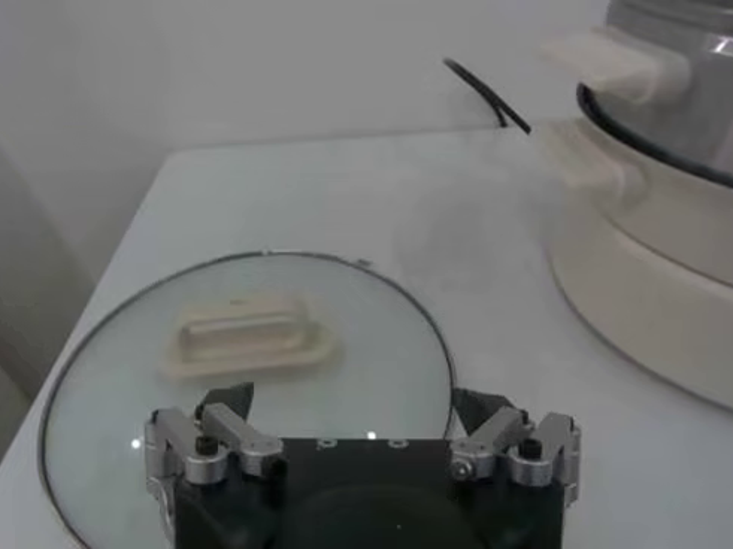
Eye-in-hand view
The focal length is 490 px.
(1) Is it the spot at <293, 285> or the spot at <54, 97> that's closer to the camera?
Solution: spot at <293, 285>
(2) Tell me the distance from the viewpoint to the spot at <8, 240>. Give it in millimeters.
Solution: 692
(3) What's the camera depth reading for the spot at <488, 44>? Give it in millimeters.
Solution: 616
(4) Between the spot at <691, 491> and the spot at <176, 278>, which is at greater depth?
Solution: spot at <176, 278>
(5) how far is the spot at <488, 44> from the spot at <378, 90> in real life
Give it in millimeters.
Solution: 144
(6) how far away is the spot at <378, 90> from the camera in this shot
Give it in millimeters.
Solution: 637
(7) how far between the spot at <691, 491> and the spot at <176, 278>
Give it in millimeters.
Solution: 402
